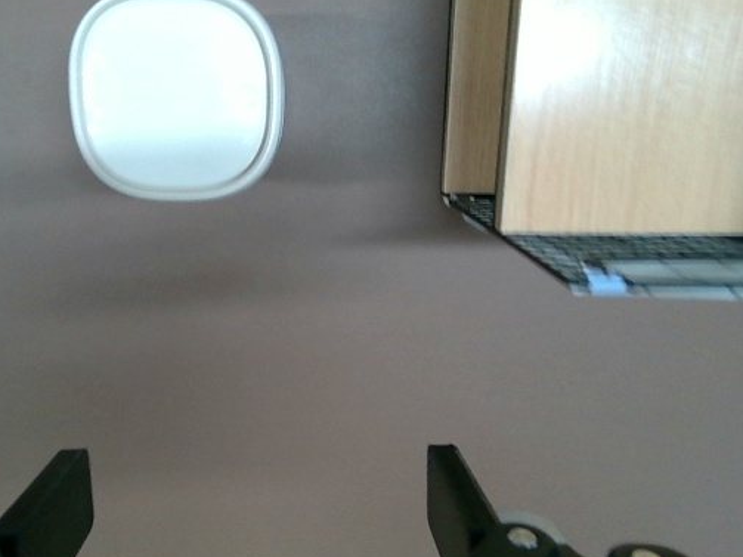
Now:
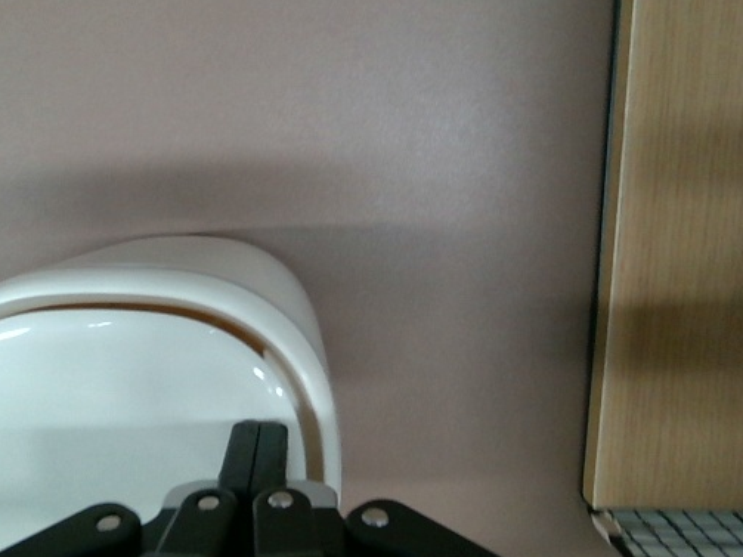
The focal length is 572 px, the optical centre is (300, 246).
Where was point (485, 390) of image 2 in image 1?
[380, 124]
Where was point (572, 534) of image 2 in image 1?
[434, 220]
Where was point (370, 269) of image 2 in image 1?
[309, 43]
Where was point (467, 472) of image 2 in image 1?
[369, 178]
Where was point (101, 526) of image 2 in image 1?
on the gripper
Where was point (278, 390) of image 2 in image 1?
[246, 38]
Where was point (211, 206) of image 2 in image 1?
out of view
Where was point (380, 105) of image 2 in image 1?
out of view
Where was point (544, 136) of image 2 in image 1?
out of view
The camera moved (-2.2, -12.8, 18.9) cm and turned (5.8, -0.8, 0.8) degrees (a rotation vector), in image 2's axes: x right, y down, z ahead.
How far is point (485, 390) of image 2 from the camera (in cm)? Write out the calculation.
Match in image 1: (380, 124)
Lens distortion: small
Corrected for the turn = (380, 124) rotated by (-5.8, 0.8, -0.8) degrees = (386, 182)
Shift in y = 182 - 390 = -208 px
Pixels from centre = 182 - 246 = -64 px
Depth = (focal length * move down - pixels from centre * move ahead) / shift = (572 * (-12.8) - (-64) * 18.9) / (-208) = (-7321.6 - (-1209.6)) / (-208) = -6112 / (-208) = 29.4 cm
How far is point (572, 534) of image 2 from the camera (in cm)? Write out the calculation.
Match in image 1: (434, 220)
Lens distortion: small
Corrected for the turn = (434, 220) rotated by (-5.8, 0.8, -0.8) degrees = (443, 276)
Shift in y = 276 - 534 = -258 px
Pixels from centre = 276 - 246 = 30 px
Depth = (focal length * move down - pixels from centre * move ahead) / shift = (572 * (-12.8) - 30 * 18.9) / (-258) = (-7321.6 - 567) / (-258) = -7888.6 / (-258) = 30.6 cm
